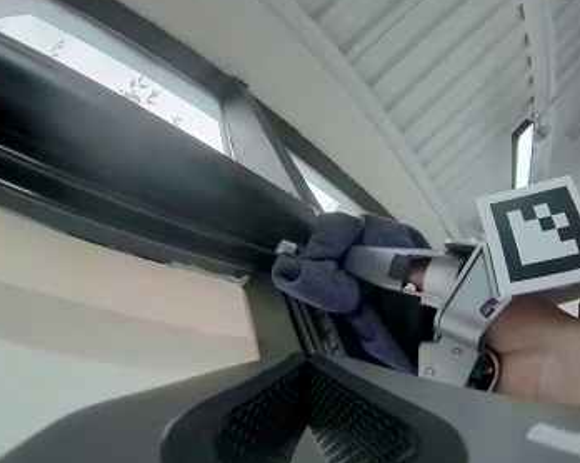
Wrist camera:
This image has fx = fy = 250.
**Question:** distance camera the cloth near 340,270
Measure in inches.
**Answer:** 8.5

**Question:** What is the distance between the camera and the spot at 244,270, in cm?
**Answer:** 26.5

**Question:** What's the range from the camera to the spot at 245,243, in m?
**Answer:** 0.216

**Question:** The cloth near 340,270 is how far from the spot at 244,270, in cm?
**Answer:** 10.6

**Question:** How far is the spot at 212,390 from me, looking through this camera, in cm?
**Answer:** 7.2

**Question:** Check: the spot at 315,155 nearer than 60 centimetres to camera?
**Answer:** no

